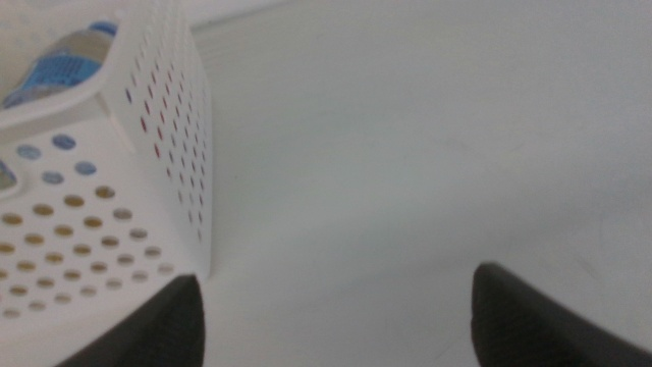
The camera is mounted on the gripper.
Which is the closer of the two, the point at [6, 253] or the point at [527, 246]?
The point at [6, 253].
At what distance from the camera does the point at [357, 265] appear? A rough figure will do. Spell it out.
Twenty-seven centimetres.
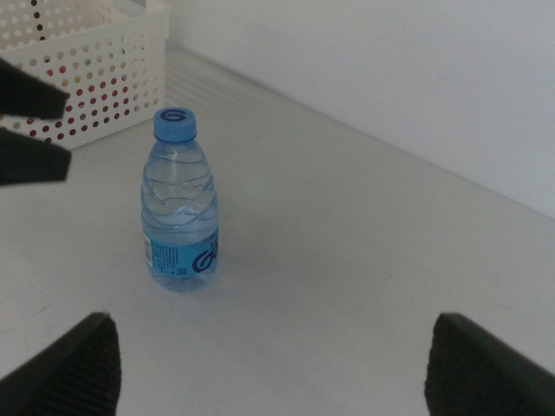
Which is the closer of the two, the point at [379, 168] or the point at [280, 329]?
The point at [280, 329].
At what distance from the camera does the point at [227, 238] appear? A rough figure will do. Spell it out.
Fifty-two centimetres.
